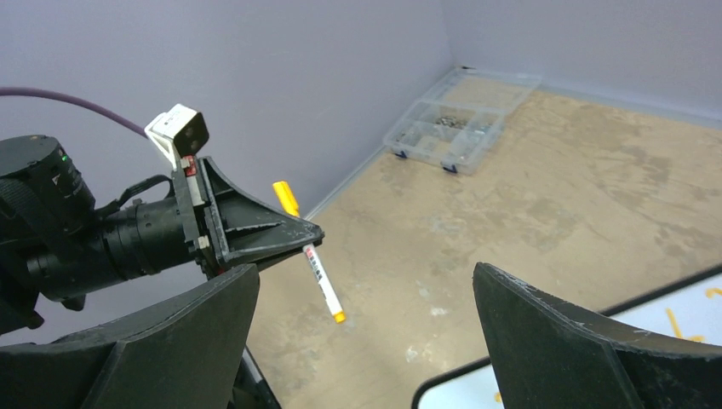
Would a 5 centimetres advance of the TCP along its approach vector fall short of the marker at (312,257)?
yes
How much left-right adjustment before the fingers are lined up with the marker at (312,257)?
left 4.7 centimetres
